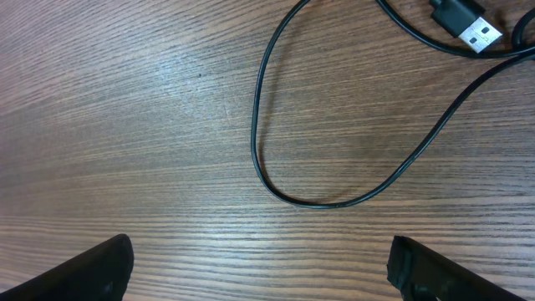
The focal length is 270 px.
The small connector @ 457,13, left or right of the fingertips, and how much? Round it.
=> The lateral move that lines the hand up with the small connector @ 457,13 is 9cm right.
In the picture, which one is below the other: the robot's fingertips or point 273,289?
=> Point 273,289 appears below the robot's fingertips in the picture.
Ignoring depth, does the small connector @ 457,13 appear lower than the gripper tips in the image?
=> No.
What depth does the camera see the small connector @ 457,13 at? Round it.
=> Seen from the camera, the small connector @ 457,13 lies at a depth of 12cm.
